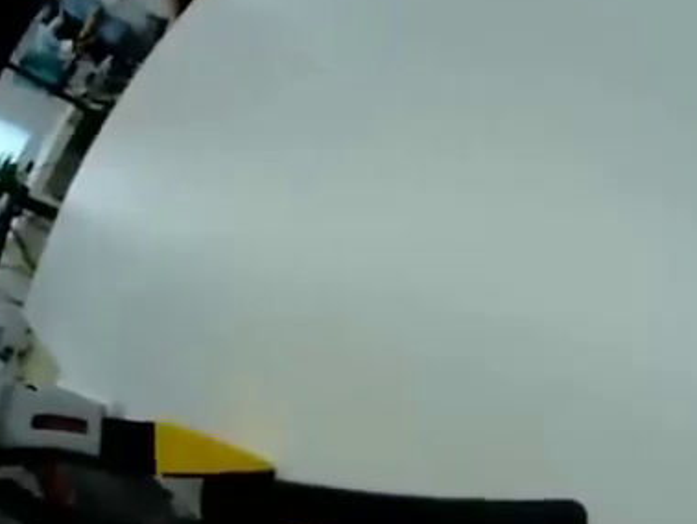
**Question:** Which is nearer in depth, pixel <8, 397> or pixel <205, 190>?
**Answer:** Pixel <8, 397>

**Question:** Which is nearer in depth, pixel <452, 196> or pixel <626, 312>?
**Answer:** Pixel <626, 312>

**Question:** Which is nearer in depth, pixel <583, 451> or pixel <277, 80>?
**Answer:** Pixel <583, 451>

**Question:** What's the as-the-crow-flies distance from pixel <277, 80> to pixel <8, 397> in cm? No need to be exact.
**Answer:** Approx. 28 cm

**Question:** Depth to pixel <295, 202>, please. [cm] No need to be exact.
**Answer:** Approx. 21 cm

